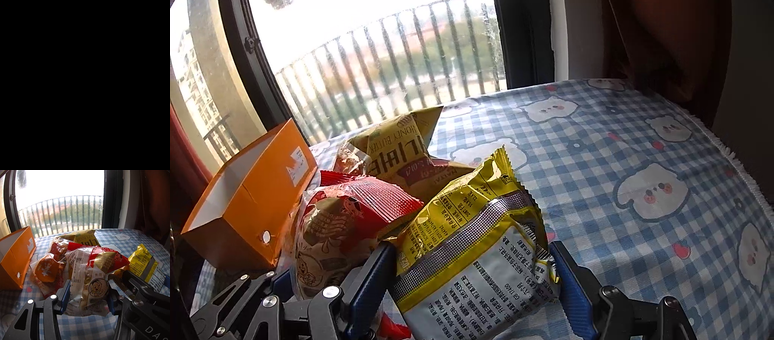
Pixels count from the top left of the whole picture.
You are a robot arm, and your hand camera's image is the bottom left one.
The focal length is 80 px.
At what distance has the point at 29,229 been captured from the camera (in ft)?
0.887

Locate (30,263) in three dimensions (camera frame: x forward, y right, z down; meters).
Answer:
(0.262, -0.215, 0.030)

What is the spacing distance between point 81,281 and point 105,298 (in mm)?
34

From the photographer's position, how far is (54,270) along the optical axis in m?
0.183

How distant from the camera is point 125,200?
1.403 feet

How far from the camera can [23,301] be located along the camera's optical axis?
14.8cm

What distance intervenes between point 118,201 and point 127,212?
10.9cm

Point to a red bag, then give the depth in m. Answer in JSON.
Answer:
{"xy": [92, 274], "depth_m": 0.081}

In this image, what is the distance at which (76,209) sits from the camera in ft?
5.693

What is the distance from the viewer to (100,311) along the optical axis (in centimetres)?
8.2

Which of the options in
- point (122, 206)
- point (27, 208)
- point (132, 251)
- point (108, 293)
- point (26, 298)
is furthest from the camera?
point (27, 208)

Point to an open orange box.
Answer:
(9, 261)

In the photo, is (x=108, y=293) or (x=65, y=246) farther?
(x=65, y=246)

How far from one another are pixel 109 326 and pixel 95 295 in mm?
122

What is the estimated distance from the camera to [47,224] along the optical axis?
72.01 inches

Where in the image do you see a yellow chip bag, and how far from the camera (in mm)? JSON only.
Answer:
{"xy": [85, 238], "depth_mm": 231}

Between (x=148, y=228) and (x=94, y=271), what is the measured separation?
0.560 m

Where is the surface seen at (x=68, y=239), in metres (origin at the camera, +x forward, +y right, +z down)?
(0.248, -0.052, -0.050)

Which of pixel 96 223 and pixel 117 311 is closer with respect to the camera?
pixel 117 311

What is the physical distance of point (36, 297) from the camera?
6.55 inches
